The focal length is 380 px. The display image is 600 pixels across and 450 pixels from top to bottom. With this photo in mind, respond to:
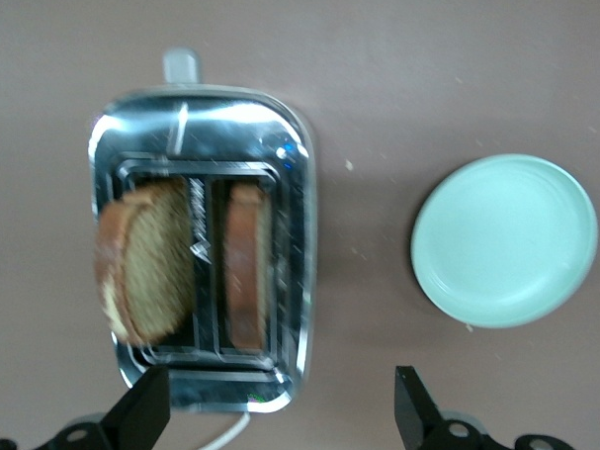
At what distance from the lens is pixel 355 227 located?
1.452ft

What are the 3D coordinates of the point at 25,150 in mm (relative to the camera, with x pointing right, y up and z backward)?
(-312, 84, -438)

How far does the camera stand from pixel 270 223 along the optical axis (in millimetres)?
258

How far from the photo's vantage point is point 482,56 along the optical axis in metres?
0.388

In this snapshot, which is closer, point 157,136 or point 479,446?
point 479,446

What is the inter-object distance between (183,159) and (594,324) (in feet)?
1.689

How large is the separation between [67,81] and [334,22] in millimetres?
291

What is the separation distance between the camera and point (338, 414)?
51.3 centimetres

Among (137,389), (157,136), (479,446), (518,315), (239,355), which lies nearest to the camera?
(479,446)

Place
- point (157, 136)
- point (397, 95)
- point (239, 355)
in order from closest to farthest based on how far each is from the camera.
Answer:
point (157, 136)
point (239, 355)
point (397, 95)

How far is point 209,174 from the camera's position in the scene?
251mm

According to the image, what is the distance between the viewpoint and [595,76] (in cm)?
38.8

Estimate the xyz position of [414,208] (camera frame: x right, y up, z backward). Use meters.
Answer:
(0.130, 0.019, -0.433)

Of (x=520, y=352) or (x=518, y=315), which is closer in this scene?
(x=518, y=315)

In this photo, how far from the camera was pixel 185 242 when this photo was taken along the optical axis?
0.900ft

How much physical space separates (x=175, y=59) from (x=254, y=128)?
0.095 m

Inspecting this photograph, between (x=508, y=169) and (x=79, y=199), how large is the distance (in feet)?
1.583

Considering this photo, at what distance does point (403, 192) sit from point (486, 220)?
0.322 feet

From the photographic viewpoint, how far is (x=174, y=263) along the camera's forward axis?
0.897 ft

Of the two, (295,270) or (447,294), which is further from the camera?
(447,294)

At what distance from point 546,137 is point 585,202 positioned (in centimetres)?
8.0

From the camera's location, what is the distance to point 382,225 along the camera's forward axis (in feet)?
1.445

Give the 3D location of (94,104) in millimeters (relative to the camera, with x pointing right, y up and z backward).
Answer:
(-224, 131, -420)
